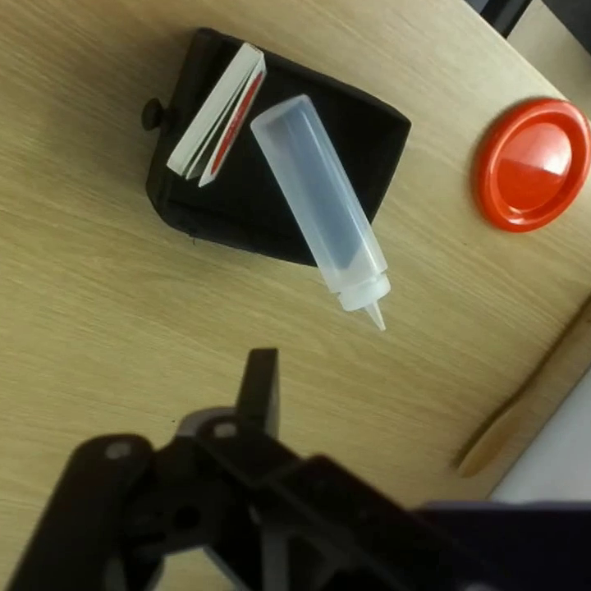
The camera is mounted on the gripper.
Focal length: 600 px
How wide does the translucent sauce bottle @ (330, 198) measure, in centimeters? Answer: It measures about 5.0 centimeters.
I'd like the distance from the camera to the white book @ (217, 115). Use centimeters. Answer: Looks like 37.5 centimeters.
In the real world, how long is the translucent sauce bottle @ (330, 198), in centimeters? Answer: Estimated 19.4 centimeters.
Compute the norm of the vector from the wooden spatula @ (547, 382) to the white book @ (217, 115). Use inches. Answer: Roughly 21.9 inches in a straight line.
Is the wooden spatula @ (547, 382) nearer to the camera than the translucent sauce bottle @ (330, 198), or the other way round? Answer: The translucent sauce bottle is the nearer one.
